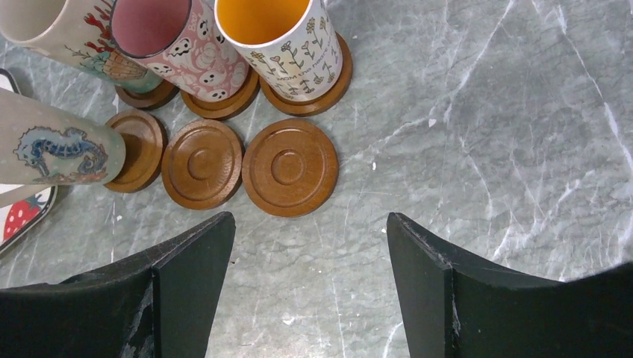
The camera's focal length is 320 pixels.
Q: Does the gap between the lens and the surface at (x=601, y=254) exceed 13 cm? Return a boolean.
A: true
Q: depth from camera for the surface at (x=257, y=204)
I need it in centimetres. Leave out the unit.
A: 36
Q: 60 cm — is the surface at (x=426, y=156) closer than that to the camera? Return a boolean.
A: true
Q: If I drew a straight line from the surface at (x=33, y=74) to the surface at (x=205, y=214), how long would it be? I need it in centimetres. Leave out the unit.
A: 38
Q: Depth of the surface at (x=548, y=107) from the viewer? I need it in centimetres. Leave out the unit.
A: 31
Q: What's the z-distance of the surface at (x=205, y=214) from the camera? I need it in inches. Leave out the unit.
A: 15
